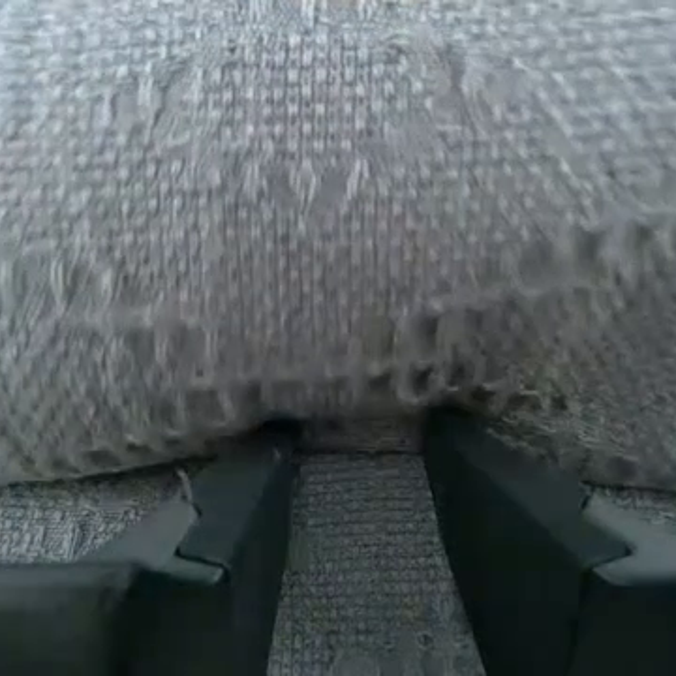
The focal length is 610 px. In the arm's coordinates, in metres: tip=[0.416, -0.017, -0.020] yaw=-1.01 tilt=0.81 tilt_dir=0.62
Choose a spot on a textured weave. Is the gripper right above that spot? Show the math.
Textured weave: pixel (109, 226)
Going straight down, the gripper lands at: (369, 449)
Offset right in the picture: about -0.036 m
Offset up in the picture: about 0.023 m
Picture right, in the arm's axes = (cos(yaw), sin(yaw)) = (cos(-1.01), sin(-1.01)) = (0.532, -0.847)
Picture up, in the arm's axes = (-sin(yaw), cos(yaw)) = (0.847, 0.532)
Move = offset right * picture right + offset up * picture up = -0.036 * (0.532, -0.847) + 0.023 * (0.847, 0.532) = (0.000, 0.043) m
Target = tip + move = (0.416, -0.017) + (0.000, 0.043) = (0.416, 0.026) m
Distance to move = sqrt(0.000^2 + 0.043^2) = 0.043 m
Lined up (within 0.02 m)? 0.043 >= 0.02, so no
